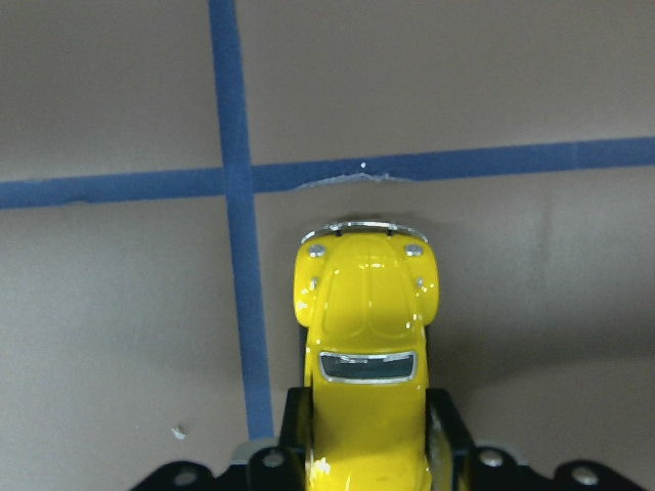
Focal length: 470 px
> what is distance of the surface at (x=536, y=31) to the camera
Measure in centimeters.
16.2
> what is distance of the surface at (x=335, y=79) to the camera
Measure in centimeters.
16.6
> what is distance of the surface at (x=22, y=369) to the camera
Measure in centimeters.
18.2
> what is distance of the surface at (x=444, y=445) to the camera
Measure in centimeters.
12.3
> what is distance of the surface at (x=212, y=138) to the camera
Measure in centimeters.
16.9
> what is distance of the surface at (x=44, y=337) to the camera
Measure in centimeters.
18.0
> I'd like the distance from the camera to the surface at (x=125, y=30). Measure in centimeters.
16.5
